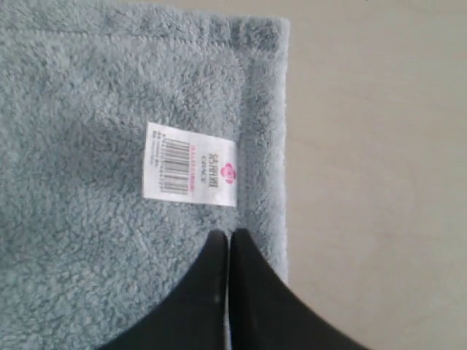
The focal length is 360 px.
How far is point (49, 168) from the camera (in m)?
0.15
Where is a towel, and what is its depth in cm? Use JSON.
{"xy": [93, 251], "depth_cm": 14.9}
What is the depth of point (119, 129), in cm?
16.1
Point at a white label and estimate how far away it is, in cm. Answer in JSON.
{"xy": [190, 167], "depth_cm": 15.3}
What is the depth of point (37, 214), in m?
0.15
